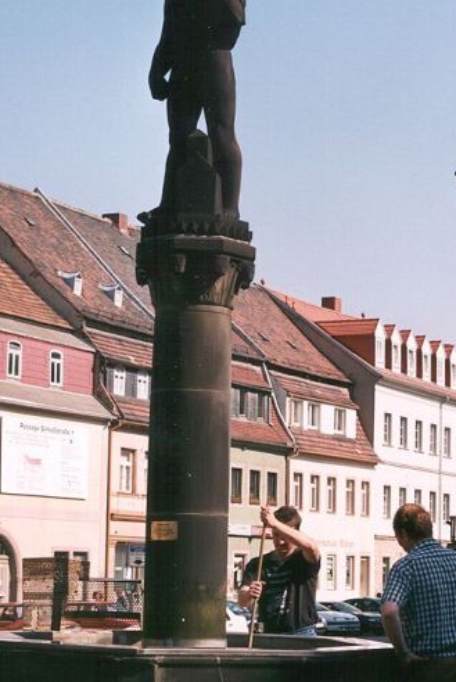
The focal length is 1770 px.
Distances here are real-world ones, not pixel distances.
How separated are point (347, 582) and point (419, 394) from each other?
7.51 m

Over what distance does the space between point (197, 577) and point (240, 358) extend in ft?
153

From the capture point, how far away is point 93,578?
40.8m

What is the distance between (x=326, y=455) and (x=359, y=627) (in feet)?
57.4

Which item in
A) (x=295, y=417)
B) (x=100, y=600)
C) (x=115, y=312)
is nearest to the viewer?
(x=100, y=600)

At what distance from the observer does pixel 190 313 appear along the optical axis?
28.8 ft

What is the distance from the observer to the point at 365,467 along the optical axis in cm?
6402

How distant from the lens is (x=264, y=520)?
908 cm

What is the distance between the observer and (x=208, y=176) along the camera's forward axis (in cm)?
909

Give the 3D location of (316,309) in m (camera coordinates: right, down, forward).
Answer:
(3.41, -1.20, 68.33)

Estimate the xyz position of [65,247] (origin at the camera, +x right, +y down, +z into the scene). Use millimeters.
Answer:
(-4794, -2765, 52319)

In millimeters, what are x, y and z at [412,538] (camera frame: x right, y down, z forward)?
(857, 918, 8214)

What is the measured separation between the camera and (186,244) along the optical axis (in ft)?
29.1

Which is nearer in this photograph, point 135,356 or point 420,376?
point 135,356

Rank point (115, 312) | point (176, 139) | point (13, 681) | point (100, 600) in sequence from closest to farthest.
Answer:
point (13, 681) < point (176, 139) < point (100, 600) < point (115, 312)

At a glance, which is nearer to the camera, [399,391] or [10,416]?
[10,416]

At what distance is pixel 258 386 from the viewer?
57.2 meters

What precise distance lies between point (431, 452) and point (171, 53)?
5696 cm

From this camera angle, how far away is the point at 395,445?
64641 mm

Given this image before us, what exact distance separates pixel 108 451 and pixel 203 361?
39.5m

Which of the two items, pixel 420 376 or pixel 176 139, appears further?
pixel 420 376

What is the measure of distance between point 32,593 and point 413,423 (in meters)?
26.6

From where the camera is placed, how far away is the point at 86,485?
47.6 meters
